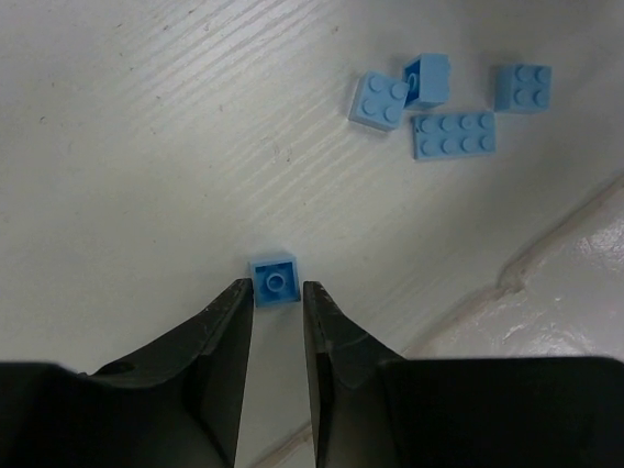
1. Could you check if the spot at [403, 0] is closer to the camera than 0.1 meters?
No
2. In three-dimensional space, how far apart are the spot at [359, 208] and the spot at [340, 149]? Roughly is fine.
0.02 meters
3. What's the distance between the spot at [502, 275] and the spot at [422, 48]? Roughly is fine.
0.09 meters
